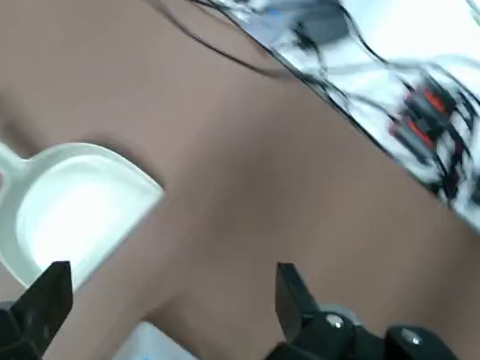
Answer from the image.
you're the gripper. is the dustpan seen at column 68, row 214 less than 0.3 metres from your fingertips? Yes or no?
No.
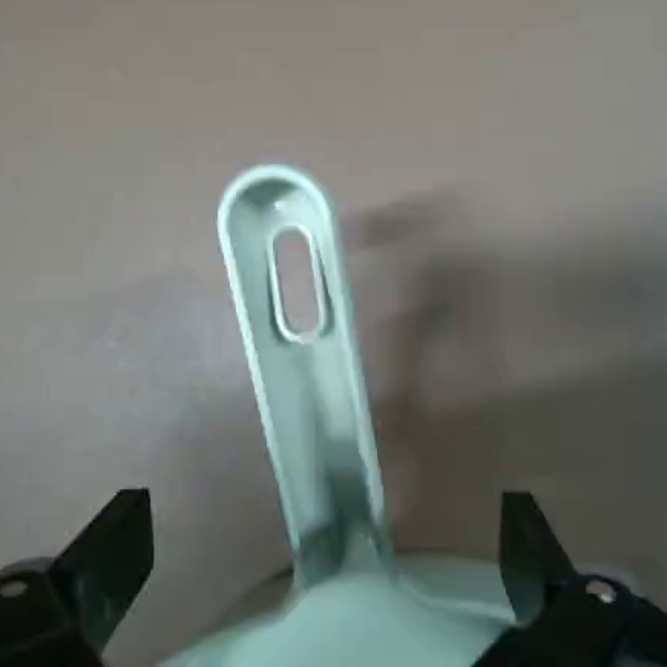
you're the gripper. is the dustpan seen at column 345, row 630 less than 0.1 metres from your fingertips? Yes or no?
Yes.
